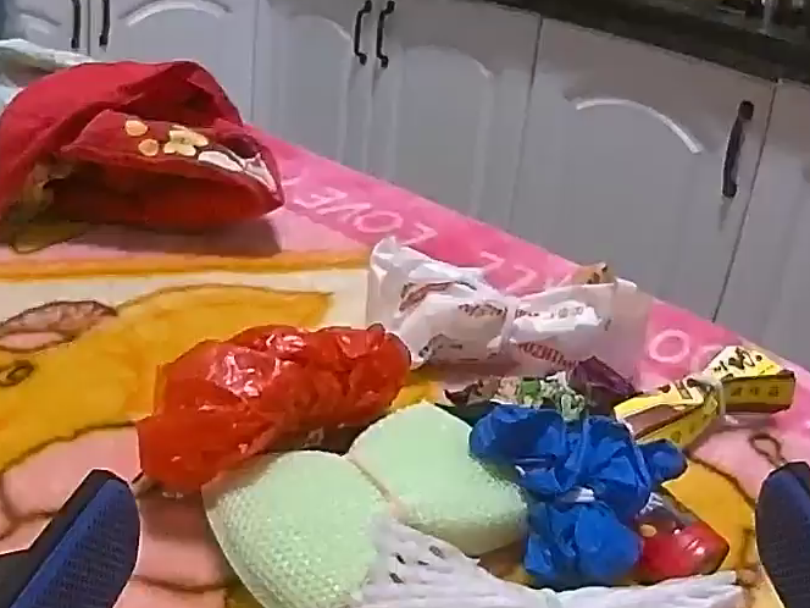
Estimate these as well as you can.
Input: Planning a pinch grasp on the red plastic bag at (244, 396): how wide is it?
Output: About 4.9 centimeters.
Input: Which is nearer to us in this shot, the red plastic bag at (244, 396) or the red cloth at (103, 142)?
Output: The red plastic bag.
